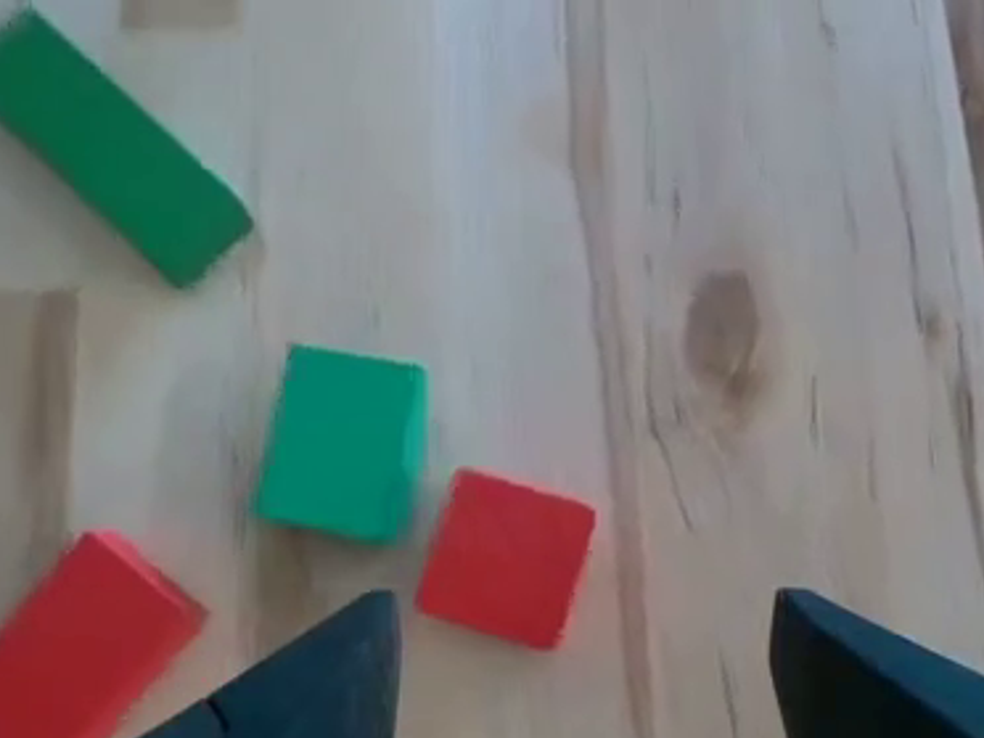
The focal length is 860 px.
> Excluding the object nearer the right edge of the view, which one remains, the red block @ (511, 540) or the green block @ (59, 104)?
The green block.
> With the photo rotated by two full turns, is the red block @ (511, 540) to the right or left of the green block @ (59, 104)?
Right.
